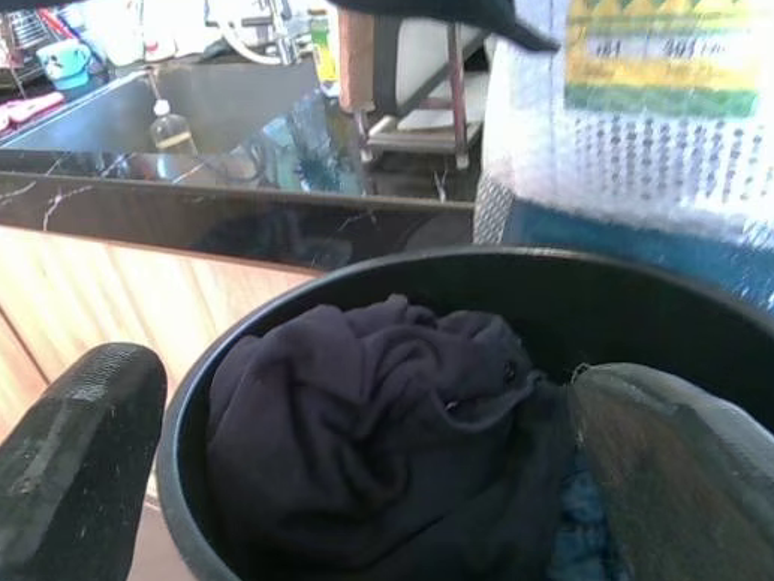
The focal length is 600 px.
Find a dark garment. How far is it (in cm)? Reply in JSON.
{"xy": [392, 445], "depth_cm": 28.3}
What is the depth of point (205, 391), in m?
0.32
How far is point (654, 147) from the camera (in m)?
0.29
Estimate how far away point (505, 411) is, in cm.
29.5
